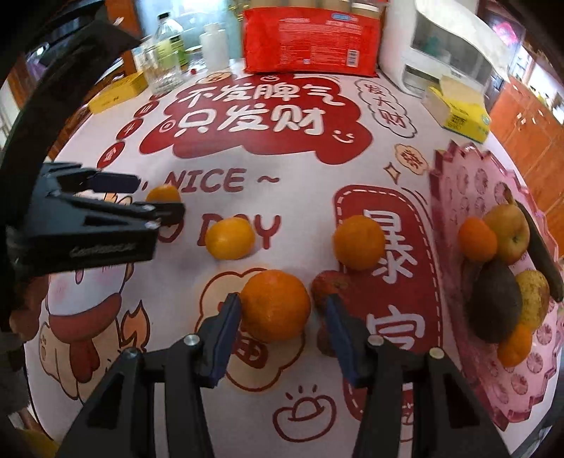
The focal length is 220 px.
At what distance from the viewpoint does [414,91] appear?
12.23 inches

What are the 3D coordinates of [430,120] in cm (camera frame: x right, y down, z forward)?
(27.3, -22.5, 27.8)

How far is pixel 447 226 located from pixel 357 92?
0.955ft

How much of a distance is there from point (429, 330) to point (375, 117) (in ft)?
0.943

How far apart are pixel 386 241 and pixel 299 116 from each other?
196mm

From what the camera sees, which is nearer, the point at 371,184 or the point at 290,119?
the point at 371,184

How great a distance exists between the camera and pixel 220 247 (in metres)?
0.145

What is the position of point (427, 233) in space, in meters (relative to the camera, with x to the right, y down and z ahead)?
(0.139, -0.009, 0.174)

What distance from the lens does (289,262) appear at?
16.3cm

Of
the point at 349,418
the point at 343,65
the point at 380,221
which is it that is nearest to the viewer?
the point at 349,418

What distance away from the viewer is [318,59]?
30.3 centimetres

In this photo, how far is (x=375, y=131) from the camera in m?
0.242

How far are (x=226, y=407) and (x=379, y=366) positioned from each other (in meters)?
0.115

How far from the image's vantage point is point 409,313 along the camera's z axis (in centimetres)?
14.3

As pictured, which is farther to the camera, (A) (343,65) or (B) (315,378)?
(A) (343,65)

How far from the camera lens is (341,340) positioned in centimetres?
8.4

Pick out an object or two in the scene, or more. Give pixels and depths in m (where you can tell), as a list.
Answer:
- reddish fruit (330, 287): 0.128 m
- large orange (276, 305): 0.112 m
- white appliance (441, 46)
- red package (310, 39)
- pink tray (469, 183)

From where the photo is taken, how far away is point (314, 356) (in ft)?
0.432
